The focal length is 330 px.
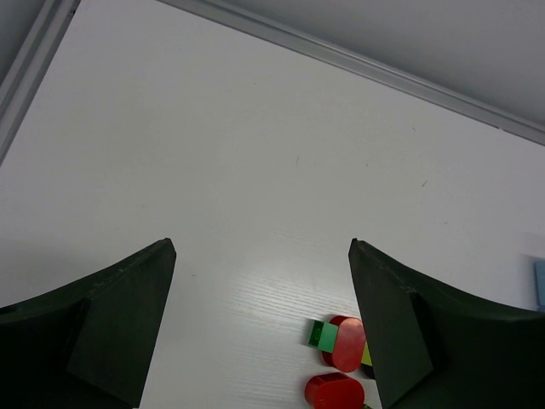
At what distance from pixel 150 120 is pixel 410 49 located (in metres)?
0.427

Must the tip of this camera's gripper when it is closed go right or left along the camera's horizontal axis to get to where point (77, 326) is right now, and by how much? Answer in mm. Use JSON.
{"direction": "left", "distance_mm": 40}

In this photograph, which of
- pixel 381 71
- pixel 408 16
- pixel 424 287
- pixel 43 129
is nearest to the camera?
pixel 424 287

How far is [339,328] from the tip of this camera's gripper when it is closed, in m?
0.292

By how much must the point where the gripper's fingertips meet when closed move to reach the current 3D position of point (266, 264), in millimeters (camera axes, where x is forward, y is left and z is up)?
(276, 4, -58)

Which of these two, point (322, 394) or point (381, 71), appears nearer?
point (322, 394)

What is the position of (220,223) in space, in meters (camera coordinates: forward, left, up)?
(0.423, 0.070, -0.024)

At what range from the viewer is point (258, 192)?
0.445 meters

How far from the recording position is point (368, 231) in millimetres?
474

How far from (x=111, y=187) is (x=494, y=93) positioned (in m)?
0.654

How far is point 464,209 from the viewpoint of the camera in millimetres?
528

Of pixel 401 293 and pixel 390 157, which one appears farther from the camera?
pixel 390 157

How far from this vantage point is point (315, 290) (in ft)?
1.422

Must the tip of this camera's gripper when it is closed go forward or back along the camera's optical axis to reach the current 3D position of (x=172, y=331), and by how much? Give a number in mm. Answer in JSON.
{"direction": "forward", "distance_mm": 230}

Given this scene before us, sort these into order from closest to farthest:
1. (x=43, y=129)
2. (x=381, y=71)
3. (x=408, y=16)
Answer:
(x=43, y=129) < (x=408, y=16) < (x=381, y=71)

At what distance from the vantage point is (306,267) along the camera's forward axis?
1.437 feet

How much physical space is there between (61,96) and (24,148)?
0.078m

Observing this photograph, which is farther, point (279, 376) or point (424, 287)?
point (279, 376)

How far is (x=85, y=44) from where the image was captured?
43.5cm

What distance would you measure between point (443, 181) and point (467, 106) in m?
0.172

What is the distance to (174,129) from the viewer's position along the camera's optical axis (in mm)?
438

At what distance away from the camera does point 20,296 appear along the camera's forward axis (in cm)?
35.0

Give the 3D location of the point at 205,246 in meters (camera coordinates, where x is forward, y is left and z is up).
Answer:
(0.411, 0.086, -0.052)

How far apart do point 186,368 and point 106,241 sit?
0.564ft

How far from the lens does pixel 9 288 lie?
349 millimetres

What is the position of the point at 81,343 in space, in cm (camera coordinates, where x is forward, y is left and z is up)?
(7.8, 4.6, -3.3)

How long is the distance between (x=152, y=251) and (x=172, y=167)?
31.7cm
